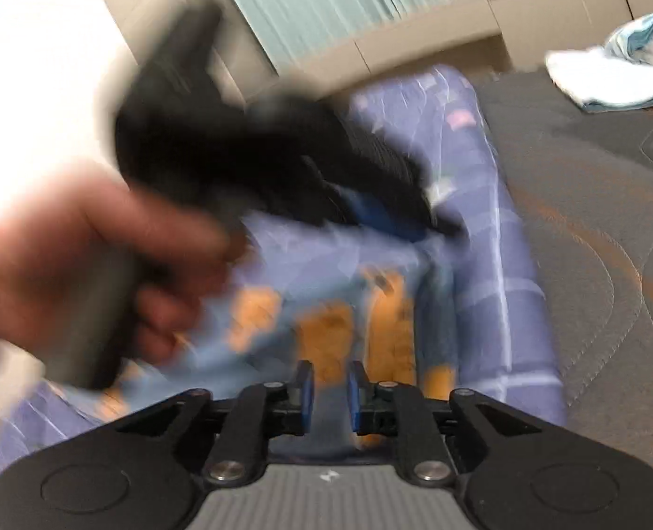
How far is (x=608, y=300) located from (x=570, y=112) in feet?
1.663

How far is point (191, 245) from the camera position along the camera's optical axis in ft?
0.416

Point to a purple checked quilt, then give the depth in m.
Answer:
[505,298], 0.191 m

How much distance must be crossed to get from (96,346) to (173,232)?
59 mm

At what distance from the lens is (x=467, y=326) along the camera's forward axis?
19.4 centimetres

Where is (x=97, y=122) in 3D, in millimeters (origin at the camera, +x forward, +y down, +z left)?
(1503, -810, 1260)

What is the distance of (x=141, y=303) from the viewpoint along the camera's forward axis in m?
0.132

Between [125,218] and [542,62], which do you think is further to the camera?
[542,62]

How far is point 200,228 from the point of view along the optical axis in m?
0.128

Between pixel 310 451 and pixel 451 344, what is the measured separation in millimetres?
102

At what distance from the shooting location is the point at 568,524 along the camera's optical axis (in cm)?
3.3

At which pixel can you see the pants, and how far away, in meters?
[340,326], 0.250 meters

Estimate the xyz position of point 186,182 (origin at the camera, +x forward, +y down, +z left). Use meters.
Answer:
(0.136, -0.035, 0.059)

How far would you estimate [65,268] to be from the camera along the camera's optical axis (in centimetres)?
11.8

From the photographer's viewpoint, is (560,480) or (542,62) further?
(542,62)

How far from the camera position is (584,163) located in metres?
0.352

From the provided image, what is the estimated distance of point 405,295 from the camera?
0.239 metres

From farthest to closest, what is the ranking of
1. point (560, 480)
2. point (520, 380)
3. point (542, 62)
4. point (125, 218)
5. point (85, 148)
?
point (85, 148)
point (542, 62)
point (520, 380)
point (125, 218)
point (560, 480)

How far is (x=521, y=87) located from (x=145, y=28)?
6.819ft
